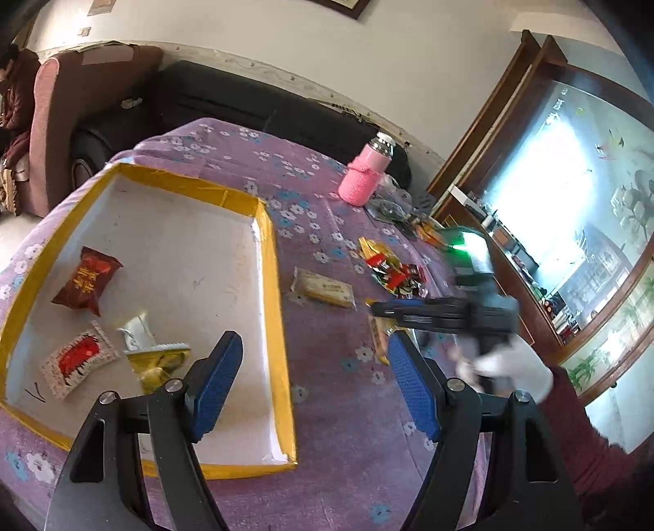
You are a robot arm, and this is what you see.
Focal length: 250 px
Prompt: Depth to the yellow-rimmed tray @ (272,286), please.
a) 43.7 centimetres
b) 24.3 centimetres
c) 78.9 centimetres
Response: b)

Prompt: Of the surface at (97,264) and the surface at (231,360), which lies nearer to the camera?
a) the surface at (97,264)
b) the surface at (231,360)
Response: b)

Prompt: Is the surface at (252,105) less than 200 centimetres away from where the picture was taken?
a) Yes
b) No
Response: a)

